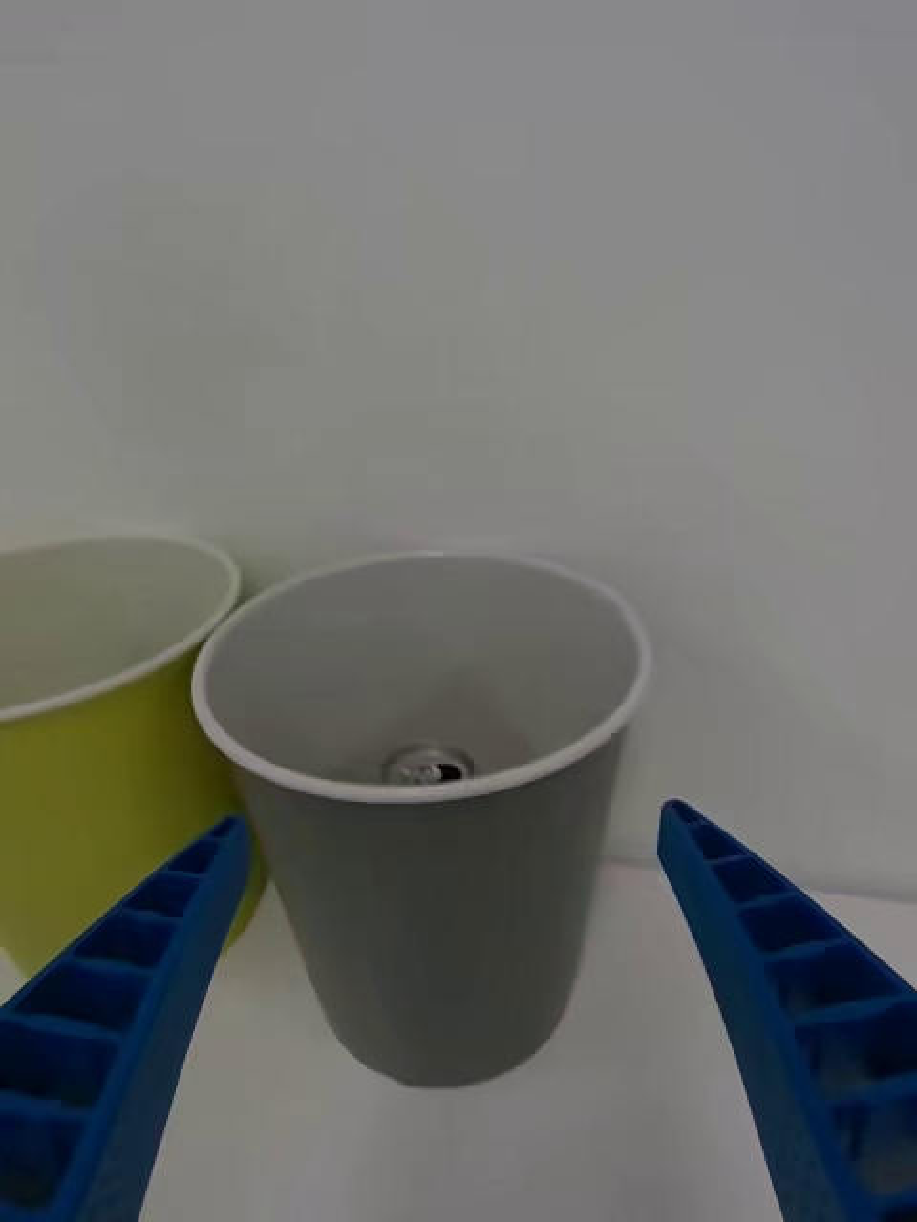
The true length of the gray bin, not its pixel size, is 27.0cm.
